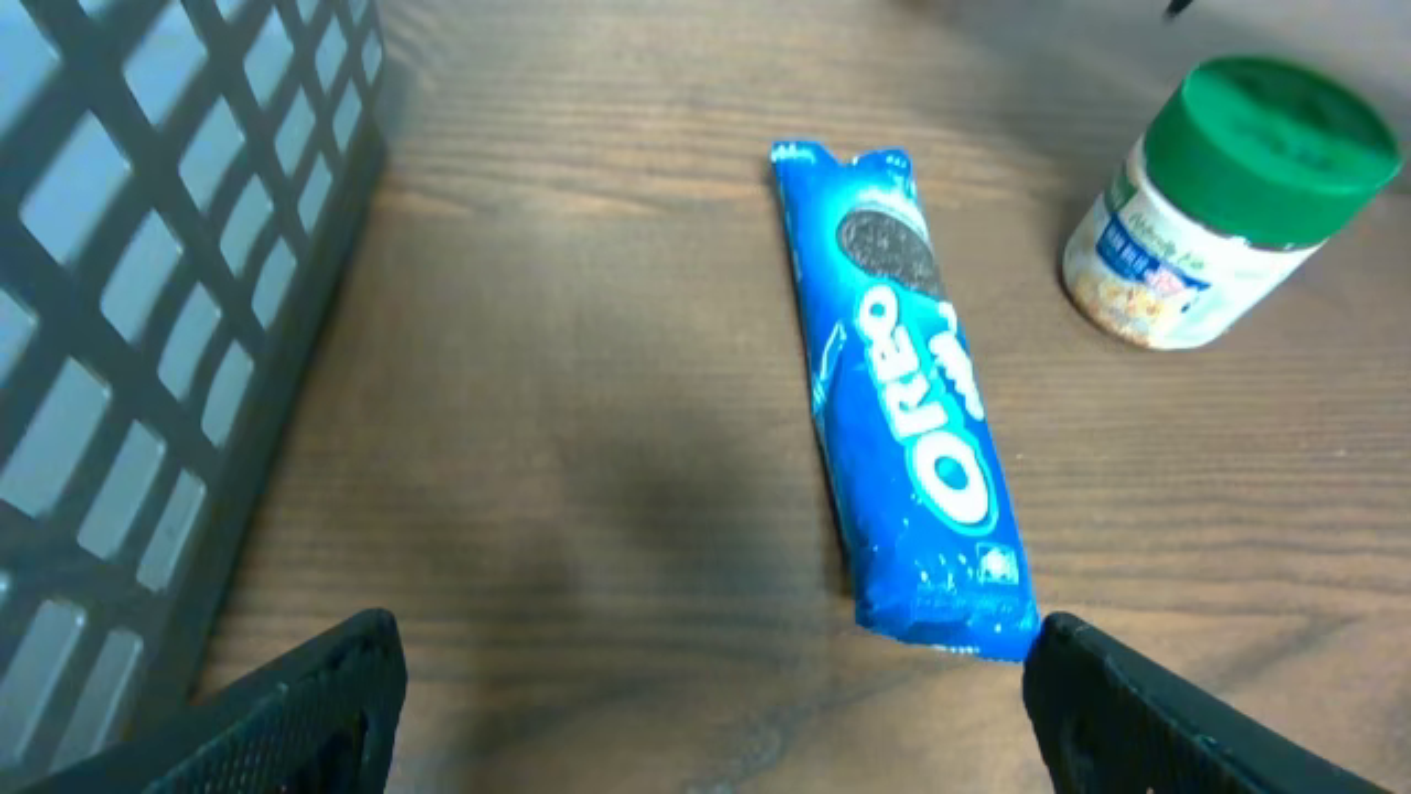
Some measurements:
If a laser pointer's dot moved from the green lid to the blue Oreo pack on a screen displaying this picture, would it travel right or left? left
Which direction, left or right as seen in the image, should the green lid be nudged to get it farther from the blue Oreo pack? right
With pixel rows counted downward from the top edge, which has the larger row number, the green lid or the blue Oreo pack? the blue Oreo pack
